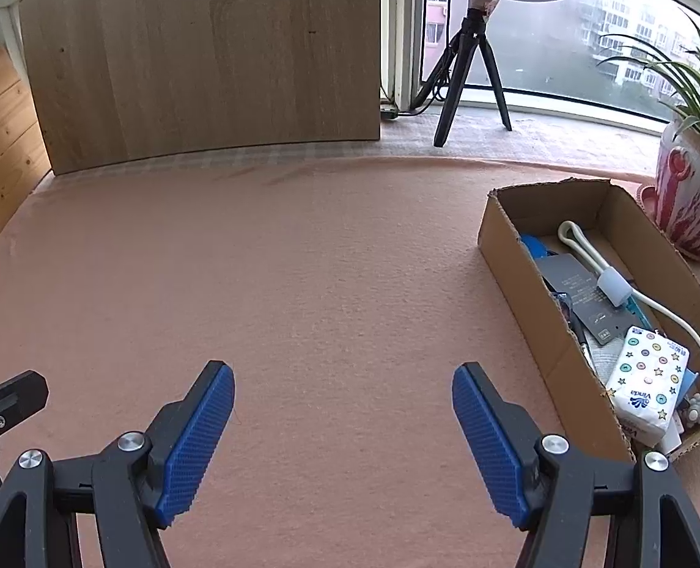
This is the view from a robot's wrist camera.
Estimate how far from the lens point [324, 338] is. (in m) 0.290 meters
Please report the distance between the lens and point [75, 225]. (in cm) 39.1 centimeters
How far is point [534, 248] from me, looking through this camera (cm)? 31.1 centimeters
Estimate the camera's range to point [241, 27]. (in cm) 37.5 centimeters
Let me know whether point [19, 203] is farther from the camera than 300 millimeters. yes
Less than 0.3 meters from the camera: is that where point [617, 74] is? no
